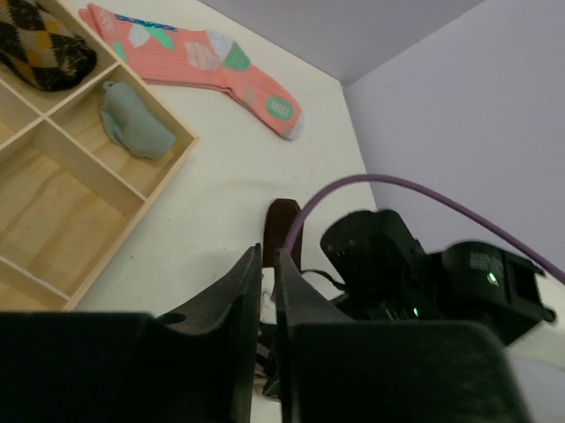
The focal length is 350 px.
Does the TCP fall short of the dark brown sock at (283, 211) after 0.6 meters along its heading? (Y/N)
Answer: N
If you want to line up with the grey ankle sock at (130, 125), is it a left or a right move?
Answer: Left, that's it.
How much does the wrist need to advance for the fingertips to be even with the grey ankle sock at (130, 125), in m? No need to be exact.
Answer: 0.22 meters or so.
